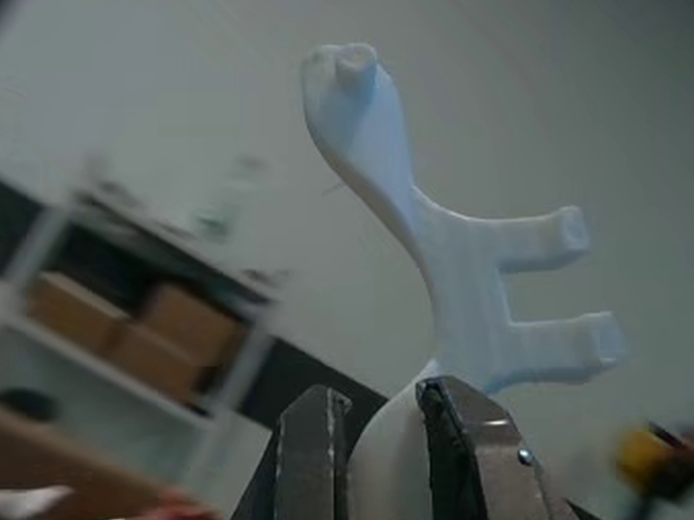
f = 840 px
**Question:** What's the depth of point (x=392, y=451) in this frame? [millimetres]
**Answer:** 104

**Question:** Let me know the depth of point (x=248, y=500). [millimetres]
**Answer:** 80

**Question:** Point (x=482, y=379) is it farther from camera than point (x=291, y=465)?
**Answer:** Yes

